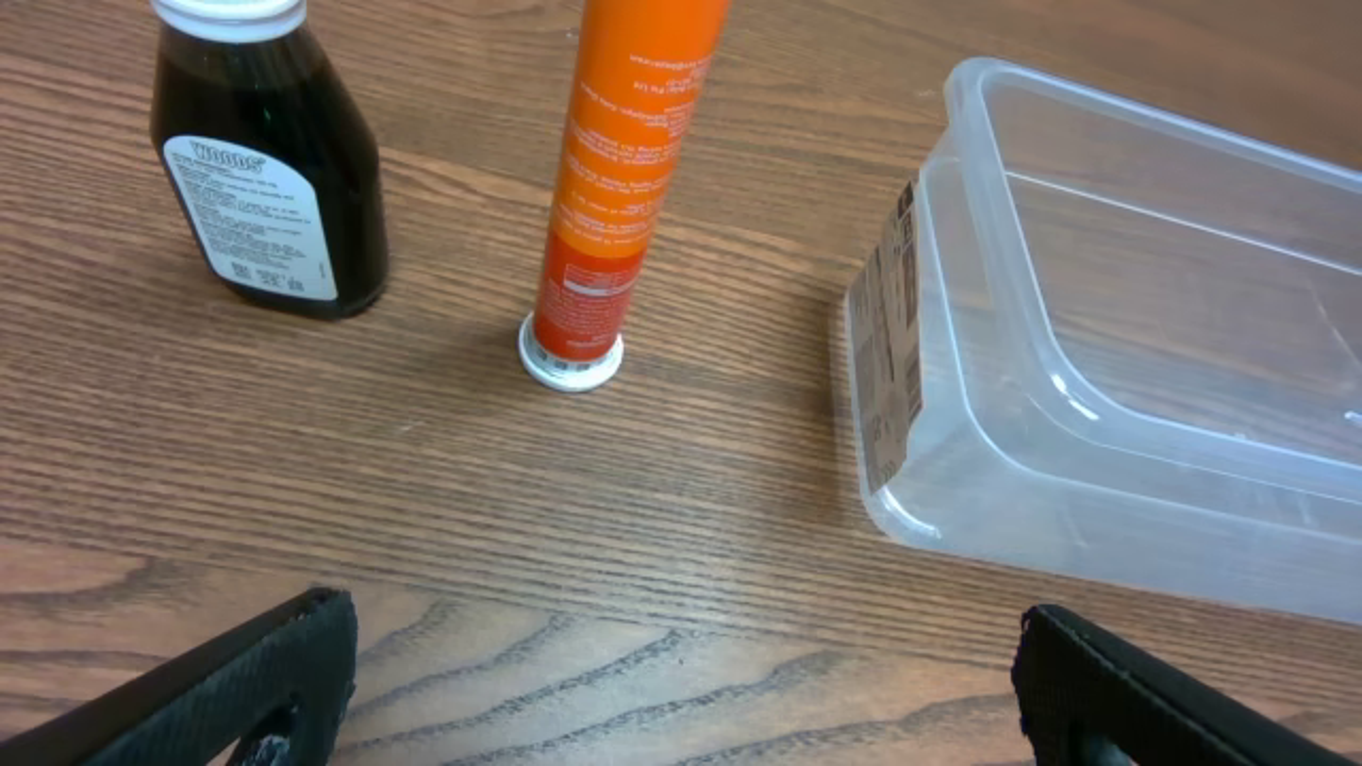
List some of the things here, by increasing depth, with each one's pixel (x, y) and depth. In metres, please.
1. orange cylindrical can: [641, 64]; 0.133 m
2. dark brown bottle: [271, 162]; 0.162 m
3. clear plastic container: [1141, 326]; 0.308 m

